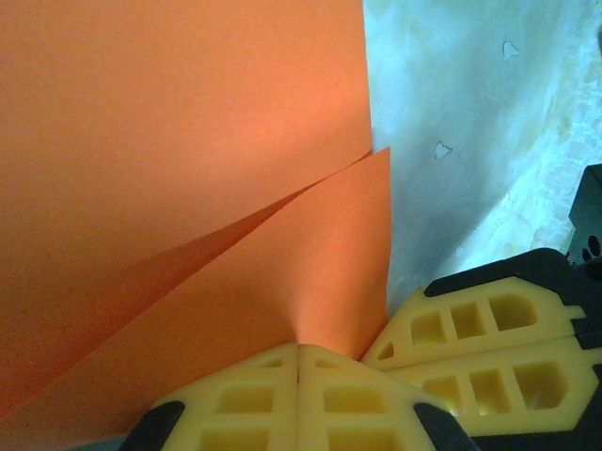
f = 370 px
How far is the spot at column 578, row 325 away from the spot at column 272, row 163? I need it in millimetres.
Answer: About 83 millimetres.
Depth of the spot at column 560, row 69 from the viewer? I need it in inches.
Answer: Approximately 7.2 inches.
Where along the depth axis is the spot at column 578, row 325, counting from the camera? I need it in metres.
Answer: The spot at column 578, row 325 sits about 0.089 metres away.
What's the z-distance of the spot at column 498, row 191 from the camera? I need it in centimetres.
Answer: Somewhere near 16.8 centimetres.
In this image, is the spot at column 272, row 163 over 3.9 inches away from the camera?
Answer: no
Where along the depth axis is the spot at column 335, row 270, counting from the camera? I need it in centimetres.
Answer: About 9.4 centimetres from the camera.
